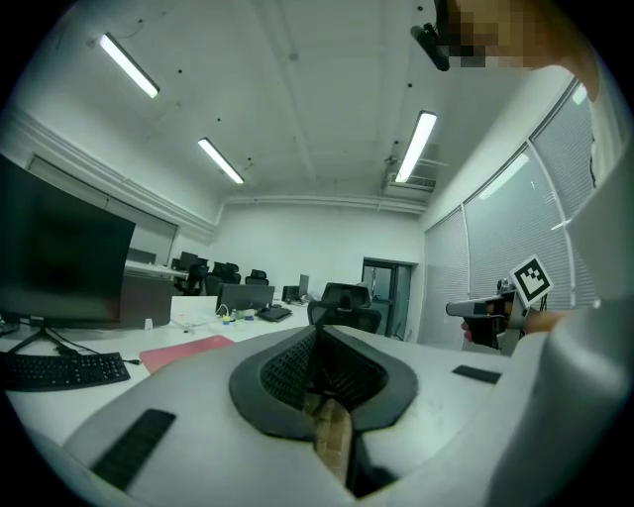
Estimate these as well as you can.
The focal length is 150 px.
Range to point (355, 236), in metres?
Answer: approximately 3.206 metres
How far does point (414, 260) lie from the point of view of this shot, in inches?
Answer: approximately 113.4 inches
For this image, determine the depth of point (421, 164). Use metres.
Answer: approximately 2.291 metres
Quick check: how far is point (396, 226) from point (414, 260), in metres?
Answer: approximately 0.858 metres
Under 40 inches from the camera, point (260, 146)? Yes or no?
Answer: no
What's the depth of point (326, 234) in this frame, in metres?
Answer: approximately 3.305 metres
